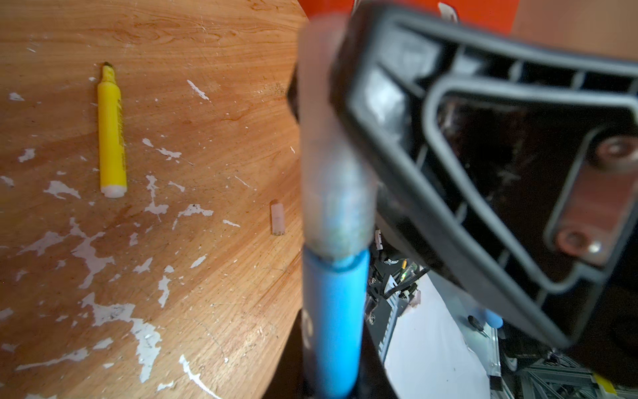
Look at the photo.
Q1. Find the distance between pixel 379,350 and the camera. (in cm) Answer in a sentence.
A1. Pixel 379,350 is at a depth of 33.0 cm.

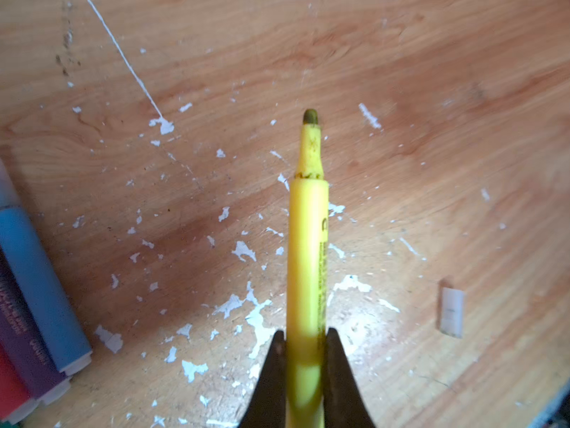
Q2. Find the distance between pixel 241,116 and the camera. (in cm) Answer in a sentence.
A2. Pixel 241,116 is at a depth of 19.8 cm.

